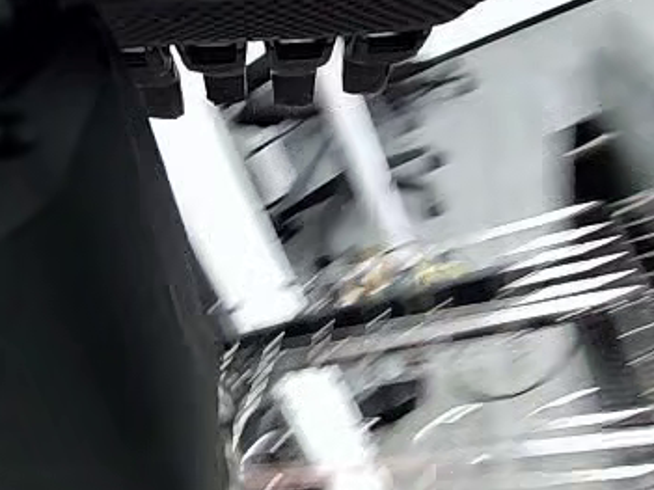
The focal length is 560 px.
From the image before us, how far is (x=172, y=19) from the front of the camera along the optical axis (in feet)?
0.219

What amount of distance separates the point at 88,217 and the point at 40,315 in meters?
0.011

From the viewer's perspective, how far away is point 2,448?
0.059 metres

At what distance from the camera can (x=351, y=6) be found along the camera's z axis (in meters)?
0.070

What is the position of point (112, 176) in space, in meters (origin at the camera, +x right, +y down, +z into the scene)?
(-0.022, -0.007, 0.054)

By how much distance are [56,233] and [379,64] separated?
96 mm

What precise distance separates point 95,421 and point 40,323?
0.015m

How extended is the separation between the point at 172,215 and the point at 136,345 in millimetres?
16

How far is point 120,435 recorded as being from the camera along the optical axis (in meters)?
0.064

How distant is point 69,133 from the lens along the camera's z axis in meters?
0.049

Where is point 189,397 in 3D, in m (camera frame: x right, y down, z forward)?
(-0.017, 0.019, 0.071)

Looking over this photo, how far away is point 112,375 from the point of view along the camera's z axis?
6.0 centimetres

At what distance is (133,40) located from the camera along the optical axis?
2.78 inches

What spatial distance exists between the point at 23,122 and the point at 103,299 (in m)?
0.020

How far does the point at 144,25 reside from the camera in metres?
0.065

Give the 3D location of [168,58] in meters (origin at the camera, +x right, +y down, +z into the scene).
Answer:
(-0.030, -0.035, 0.102)

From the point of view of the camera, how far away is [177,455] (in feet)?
0.234
